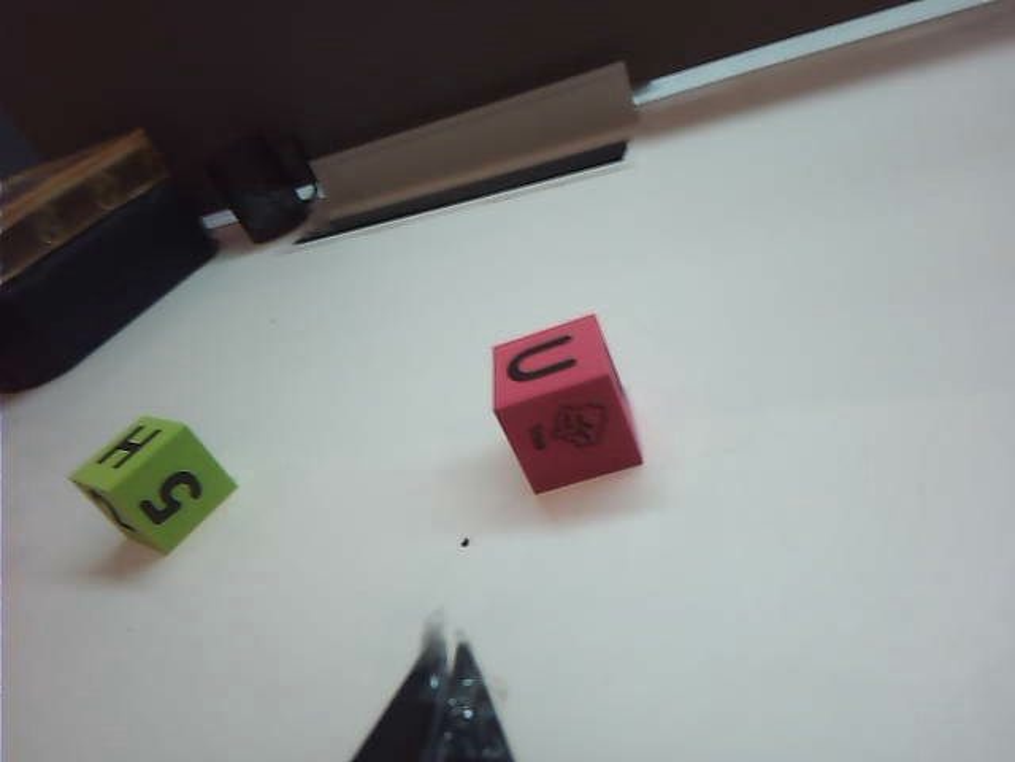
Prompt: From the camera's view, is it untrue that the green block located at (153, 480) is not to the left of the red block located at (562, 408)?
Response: Yes.

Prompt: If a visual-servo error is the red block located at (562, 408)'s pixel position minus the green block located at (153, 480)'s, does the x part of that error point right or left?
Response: Right.

